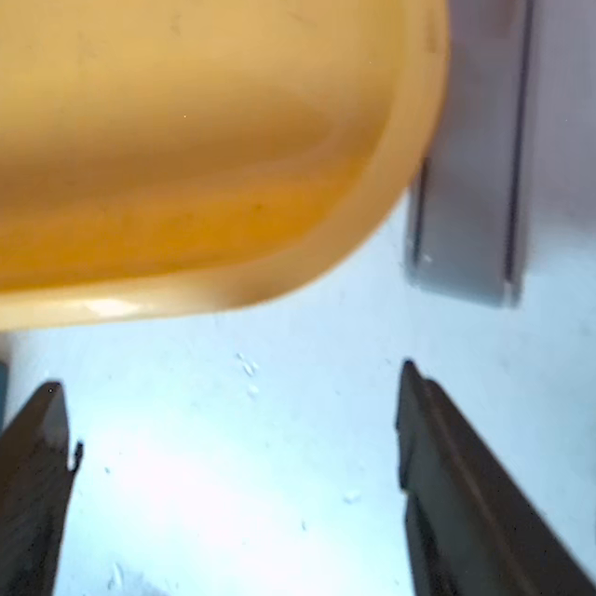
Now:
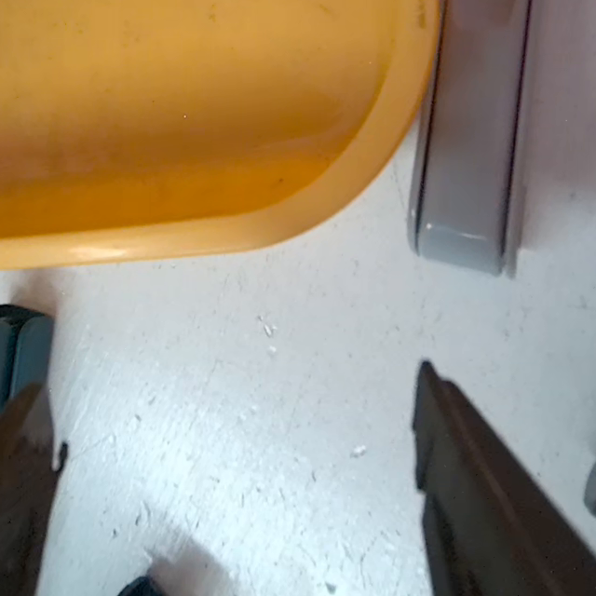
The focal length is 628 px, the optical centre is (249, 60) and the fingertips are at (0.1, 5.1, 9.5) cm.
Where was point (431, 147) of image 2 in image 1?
[428, 170]
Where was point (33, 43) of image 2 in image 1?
out of view
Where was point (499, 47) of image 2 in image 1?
[497, 62]
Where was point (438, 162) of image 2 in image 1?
[435, 185]
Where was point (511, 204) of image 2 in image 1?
[516, 229]
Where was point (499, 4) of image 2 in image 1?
[497, 15]
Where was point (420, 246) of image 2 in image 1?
[416, 275]
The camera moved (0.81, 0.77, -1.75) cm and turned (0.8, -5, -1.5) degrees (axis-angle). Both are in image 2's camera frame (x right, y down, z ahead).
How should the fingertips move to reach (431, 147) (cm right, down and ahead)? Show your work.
Same point in image 1: (428, 170)
Lens distortion: small
Corrected for the turn = (428, 170) rotated by (-0.8, 5, 1.5) degrees = (486, 188)
Shift in x = 486 - 431 = 55 px
Pixels from centre = 486 - 249 = 237 px
Depth = (focal length * move right - pixels from centre * move ahead) / shift = (628 * 0.81 - 237 * (-1.75)) / 55 = (508.68 - (-414.75)) / 55 = 923.43 / 55 = 16.8 cm
Right of the camera = (x - centre x) * depth / focal length = (431 - 249) * 16.8 / 628 = 4.9 cm
Down from the camera = (y - centre y) * depth / focal length = (147 - 60) * 16.8 / 628 = 2.3 cm
Offset = (right, down, depth) - fingertips = (4.9, 2.3, 16.8) - (0.1, 5.1, 9.5) = (4.8, -2.8, 7.3) cm
Between the fingers? no
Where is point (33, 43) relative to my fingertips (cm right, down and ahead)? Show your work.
Same point in image 1: out of view, so can't triangulate
Depth by eye ~ 27.5 cm
Right of the camera = (x - centre x) * depth / focal length = (33 - 249) * 27.5 / 628 = -9.5 cm
Down from the camera = (y - centre y) * depth / focal length = (43 - 60) * 27.5 / 628 = -0.7 cm
Offset = (right, down, depth) - fingertips = (-9.5, -0.7, 27.5) - (0.1, 5.1, 9.5) = (-9.6, -5.8, 18.0) cm
Between the fingers? no
